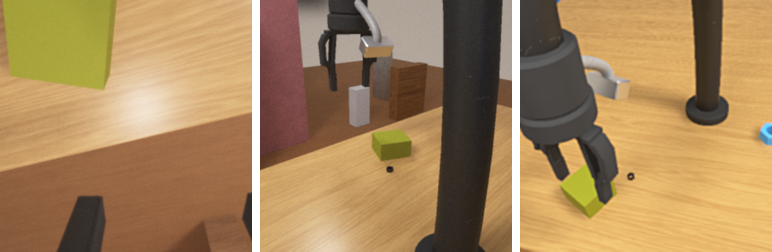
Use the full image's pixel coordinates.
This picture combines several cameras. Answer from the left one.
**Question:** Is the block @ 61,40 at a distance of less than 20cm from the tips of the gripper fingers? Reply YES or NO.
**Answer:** YES

